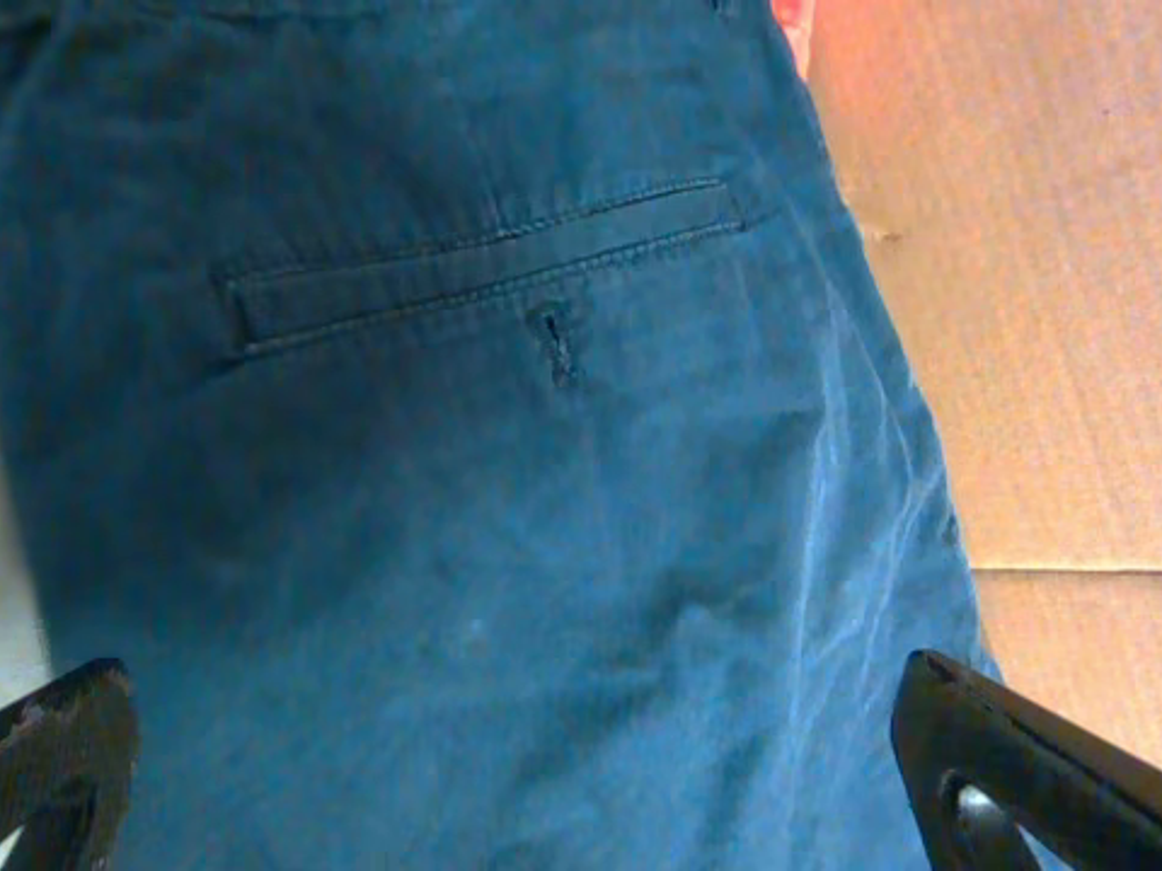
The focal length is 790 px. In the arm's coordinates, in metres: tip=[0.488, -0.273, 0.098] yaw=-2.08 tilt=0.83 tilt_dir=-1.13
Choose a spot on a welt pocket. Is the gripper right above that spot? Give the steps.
Welt pocket: at (291, 303)
Where the gripper would land: (341, 681)
Error right in the image: about -0.014 m
Error up in the image: about 0.069 m
Image right, in the arm's axes = (cos(yaw), sin(yaw)) = (cos(-2.08), sin(-2.08)) = (-0.487, -0.873)
Image up, in the arm's axes = (-sin(yaw), cos(yaw)) = (0.873, -0.487)
Move = error right * image right + error up * image up = -0.014 * (-0.487, -0.873) + 0.069 * (0.873, -0.487) = (0.067, -0.021) m
New position = tip + move = (0.488, -0.273) + (0.067, -0.021) = (0.555, -0.294) m
Length of the move = sqrt(0.067^2 + (-0.021)^2) = 0.070 m
Lined up (within 0.02 m)? 0.070 >= 0.02, so no
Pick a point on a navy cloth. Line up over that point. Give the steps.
Navy cloth: at (470, 434)
Where the gripper would land: (341, 681)
Error right in the image: about 0.026 m
Error up in the image: about 0.049 m
Image right, in the arm's axes = (cos(yaw), sin(yaw)) = (cos(-2.08), sin(-2.08)) = (-0.487, -0.873)
Image up, in the arm's axes = (-sin(yaw), cos(yaw)) = (0.873, -0.487)
Move = error right * image right + error up * image up = 0.026 * (-0.487, -0.873) + 0.049 * (0.873, -0.487) = (0.030, -0.047) m
New position = tip + move = (0.488, -0.273) + (0.030, -0.047) = (0.518, -0.320) m
Length of the move = sqrt(0.030^2 + (-0.047)^2) = 0.056 m
Lined up before the move (within 0.02 m)? 0.056 >= 0.02, so no
